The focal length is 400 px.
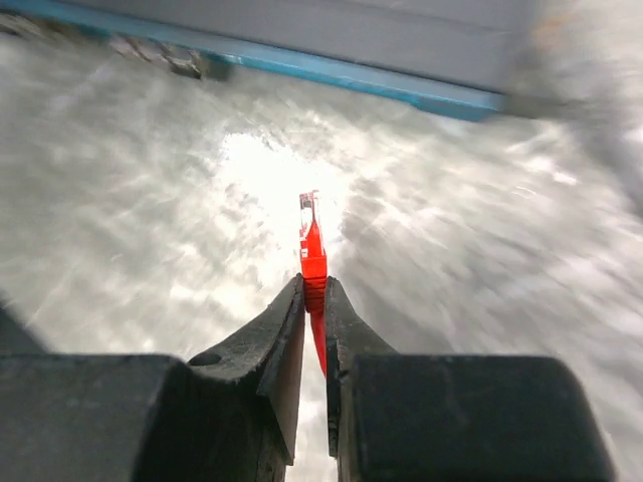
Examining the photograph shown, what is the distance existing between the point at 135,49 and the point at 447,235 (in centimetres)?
15.4

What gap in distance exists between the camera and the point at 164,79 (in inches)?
7.36

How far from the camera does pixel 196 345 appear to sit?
0.210 metres

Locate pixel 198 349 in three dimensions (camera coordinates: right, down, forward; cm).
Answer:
(-7.0, 5.9, 21.0)

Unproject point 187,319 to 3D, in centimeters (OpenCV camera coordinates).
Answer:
(-7.5, 4.3, 20.8)

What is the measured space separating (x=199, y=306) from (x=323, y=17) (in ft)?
0.486

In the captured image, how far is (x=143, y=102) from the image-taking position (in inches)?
7.55

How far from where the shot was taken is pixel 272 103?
176 mm

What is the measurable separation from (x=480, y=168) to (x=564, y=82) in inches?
1.67

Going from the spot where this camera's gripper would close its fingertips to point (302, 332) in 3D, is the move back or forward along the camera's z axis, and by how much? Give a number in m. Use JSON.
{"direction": "back", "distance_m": 0.042}

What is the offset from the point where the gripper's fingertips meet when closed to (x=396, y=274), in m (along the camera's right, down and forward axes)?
(0.035, -0.003, 0.027)

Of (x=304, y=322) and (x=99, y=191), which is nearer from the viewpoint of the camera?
(x=304, y=322)

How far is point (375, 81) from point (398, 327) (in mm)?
108

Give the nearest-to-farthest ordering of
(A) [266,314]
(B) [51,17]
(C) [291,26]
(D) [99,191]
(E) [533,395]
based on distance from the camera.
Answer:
(E) [533,395] → (A) [266,314] → (C) [291,26] → (B) [51,17] → (D) [99,191]

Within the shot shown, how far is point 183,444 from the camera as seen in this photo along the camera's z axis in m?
0.033

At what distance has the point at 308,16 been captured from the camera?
0.407 ft

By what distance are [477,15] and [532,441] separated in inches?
4.65

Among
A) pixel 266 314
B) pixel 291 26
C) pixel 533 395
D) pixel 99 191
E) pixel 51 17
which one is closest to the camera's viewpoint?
pixel 533 395

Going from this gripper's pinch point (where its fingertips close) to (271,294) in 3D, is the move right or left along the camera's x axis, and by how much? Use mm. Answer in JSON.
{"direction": "left", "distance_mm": 23}

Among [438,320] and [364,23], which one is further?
[438,320]

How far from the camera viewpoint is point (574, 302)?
160mm

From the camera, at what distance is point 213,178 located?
0.623 feet

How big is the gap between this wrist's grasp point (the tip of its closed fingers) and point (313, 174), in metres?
0.055

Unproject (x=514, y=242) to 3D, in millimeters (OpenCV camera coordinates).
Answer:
(76, 1, 162)

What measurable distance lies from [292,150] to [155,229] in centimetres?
8.5

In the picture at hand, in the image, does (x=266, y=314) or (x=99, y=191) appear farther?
(x=99, y=191)

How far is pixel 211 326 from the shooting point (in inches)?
8.08
